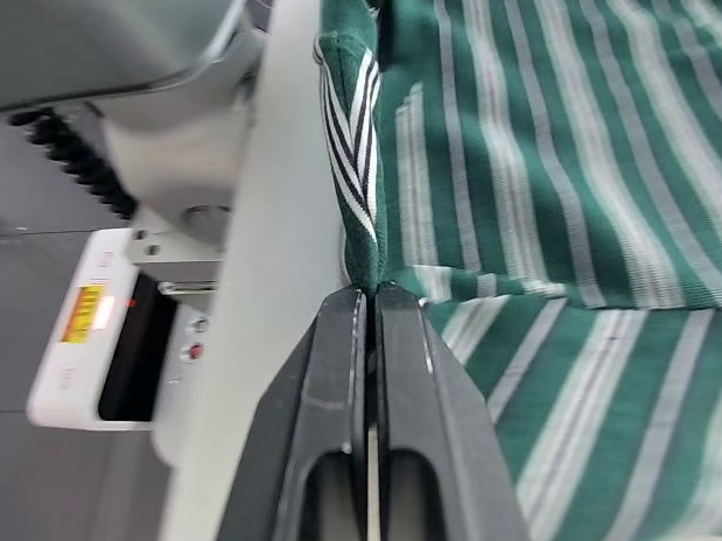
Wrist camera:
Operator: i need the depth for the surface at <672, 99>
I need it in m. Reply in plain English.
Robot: The distance between the lens and the surface at <672, 99> is 0.150 meters.
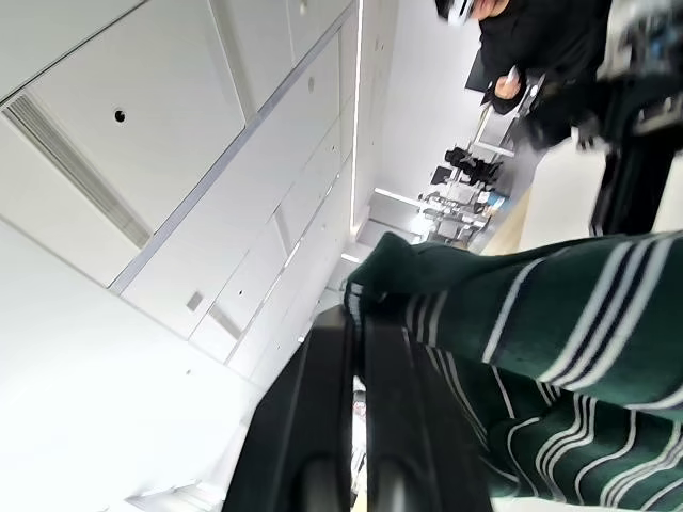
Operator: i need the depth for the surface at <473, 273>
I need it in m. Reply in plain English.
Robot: The distance between the lens and the surface at <473, 273> is 0.096 meters.
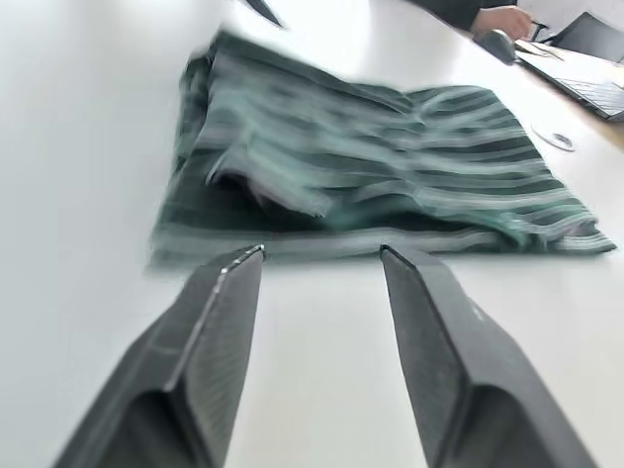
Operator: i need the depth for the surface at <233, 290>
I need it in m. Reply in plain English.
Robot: The distance between the lens and the surface at <233, 290> is 0.072 meters.
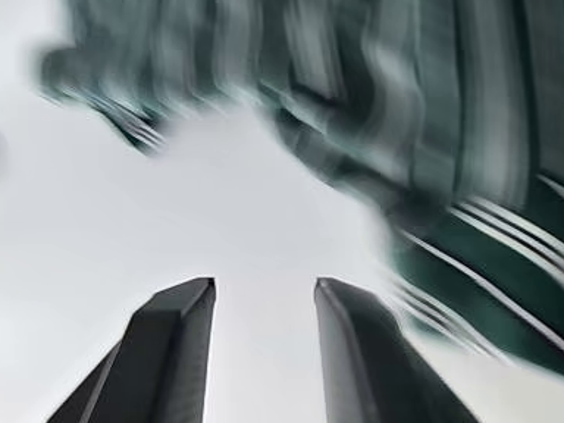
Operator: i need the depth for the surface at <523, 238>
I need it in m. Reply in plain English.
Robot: The distance between the lens and the surface at <523, 238> is 0.141 meters.
